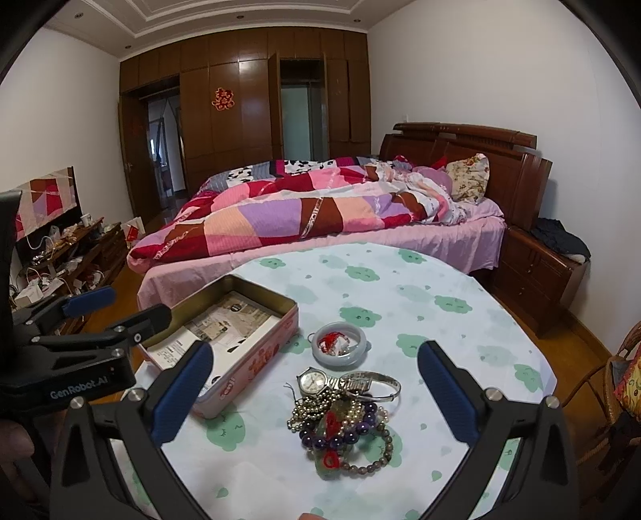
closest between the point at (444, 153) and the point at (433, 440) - The point at (433, 440).
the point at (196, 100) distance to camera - 233 cm.
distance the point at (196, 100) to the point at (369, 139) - 254 cm.
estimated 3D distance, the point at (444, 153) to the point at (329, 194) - 129 cm.
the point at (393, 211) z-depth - 111 cm.
